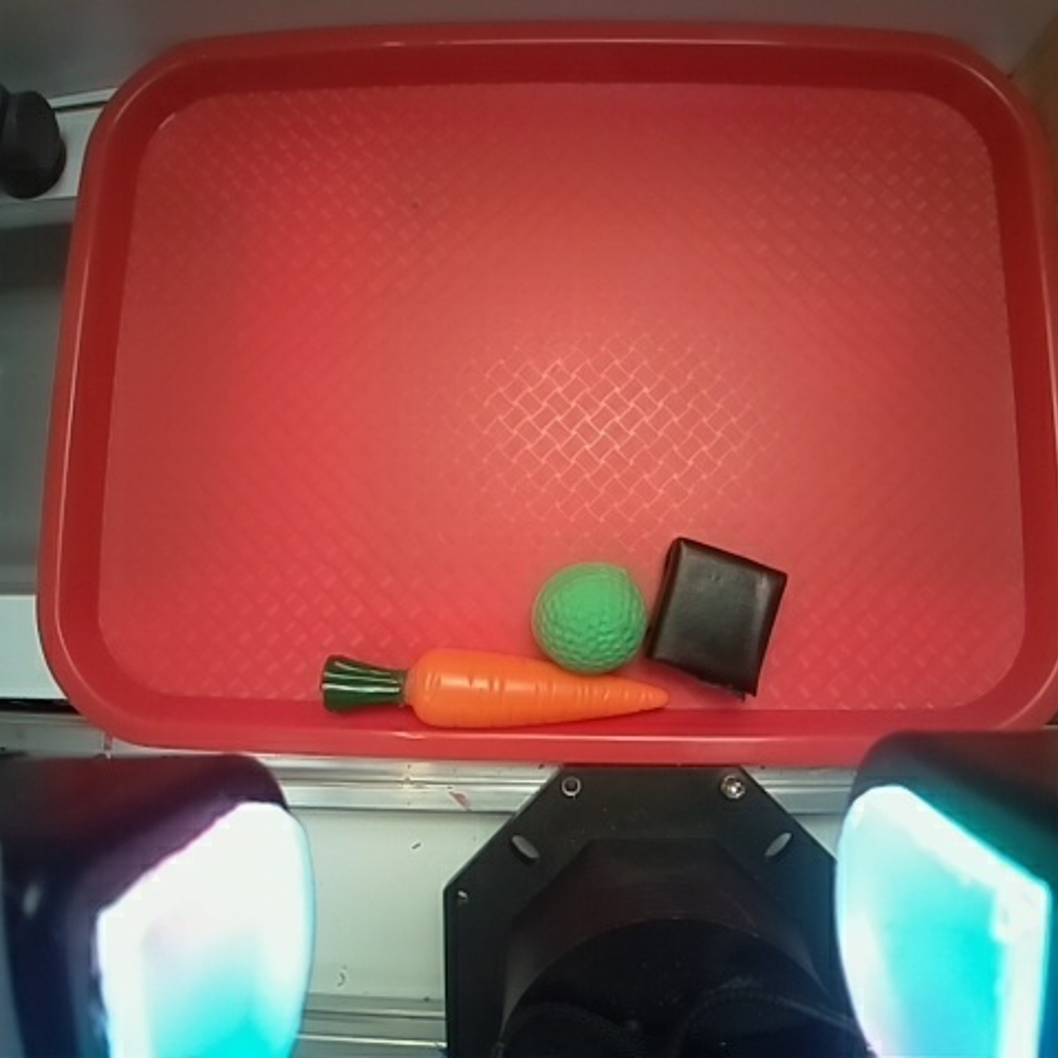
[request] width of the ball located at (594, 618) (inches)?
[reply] 1.7 inches
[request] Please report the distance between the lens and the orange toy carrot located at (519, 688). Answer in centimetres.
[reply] 26.7 centimetres
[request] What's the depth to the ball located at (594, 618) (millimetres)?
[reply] 265 millimetres
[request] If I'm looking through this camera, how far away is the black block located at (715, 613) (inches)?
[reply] 10.7 inches
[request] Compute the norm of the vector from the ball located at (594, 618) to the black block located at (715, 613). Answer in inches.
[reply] 1.8 inches
